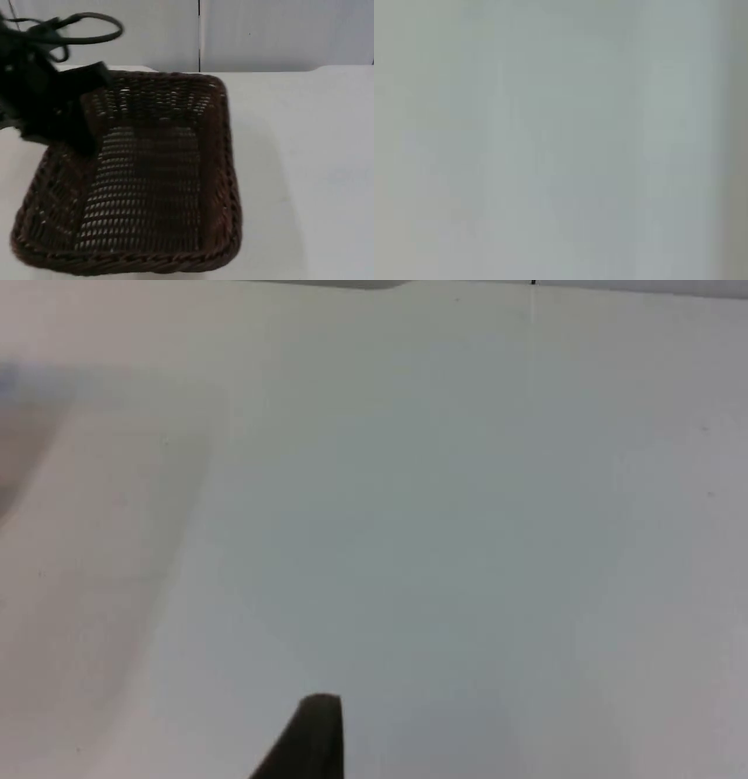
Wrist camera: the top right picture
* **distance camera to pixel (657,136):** 0.255 m
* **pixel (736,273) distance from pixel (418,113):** 0.120 m
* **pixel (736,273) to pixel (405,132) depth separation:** 0.056 m
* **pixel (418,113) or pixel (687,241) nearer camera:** pixel (418,113)
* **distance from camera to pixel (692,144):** 0.261 m
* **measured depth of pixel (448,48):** 0.223 m
